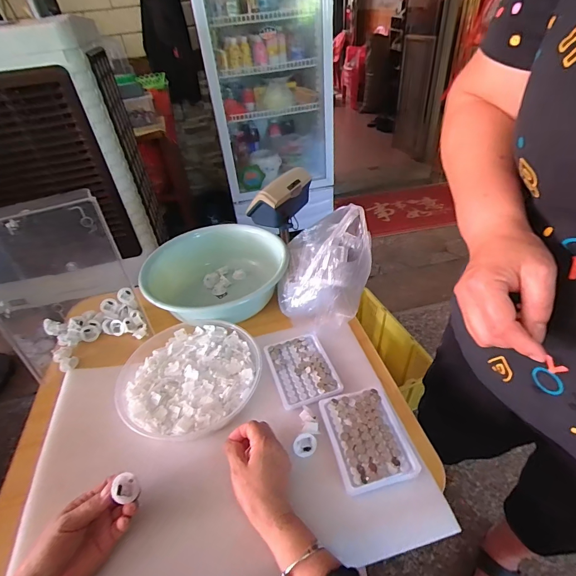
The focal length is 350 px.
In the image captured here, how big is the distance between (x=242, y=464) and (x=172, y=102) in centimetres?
190.1

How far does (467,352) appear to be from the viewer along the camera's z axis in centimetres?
46.0

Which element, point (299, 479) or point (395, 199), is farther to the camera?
point (395, 199)

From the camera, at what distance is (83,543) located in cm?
39.1

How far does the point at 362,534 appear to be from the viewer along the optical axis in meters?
0.405

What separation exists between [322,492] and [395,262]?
5.659 ft

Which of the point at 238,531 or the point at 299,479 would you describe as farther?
the point at 299,479

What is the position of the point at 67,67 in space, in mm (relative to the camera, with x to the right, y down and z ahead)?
(-615, -617, 967)

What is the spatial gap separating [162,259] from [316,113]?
1.434m

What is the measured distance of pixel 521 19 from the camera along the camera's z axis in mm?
346

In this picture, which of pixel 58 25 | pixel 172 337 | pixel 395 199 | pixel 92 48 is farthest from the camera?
pixel 395 199

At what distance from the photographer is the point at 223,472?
470 mm

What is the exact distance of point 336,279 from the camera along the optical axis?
0.550 metres

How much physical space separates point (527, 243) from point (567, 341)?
0.319 ft

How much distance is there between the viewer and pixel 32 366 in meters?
0.646

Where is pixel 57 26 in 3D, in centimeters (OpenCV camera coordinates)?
(-60.2, -68.3, 90.5)

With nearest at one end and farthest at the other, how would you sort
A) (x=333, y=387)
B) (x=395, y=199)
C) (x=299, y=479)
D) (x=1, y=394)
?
(x=299, y=479) < (x=333, y=387) < (x=1, y=394) < (x=395, y=199)

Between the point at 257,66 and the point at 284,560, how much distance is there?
182.1 cm

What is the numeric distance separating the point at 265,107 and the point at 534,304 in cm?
170.4

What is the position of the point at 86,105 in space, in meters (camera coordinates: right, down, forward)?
(-0.596, -0.540, 1.023)

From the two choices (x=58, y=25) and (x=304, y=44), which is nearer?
(x=58, y=25)

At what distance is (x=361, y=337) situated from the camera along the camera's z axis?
2.088 ft

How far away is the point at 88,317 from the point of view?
0.736 metres
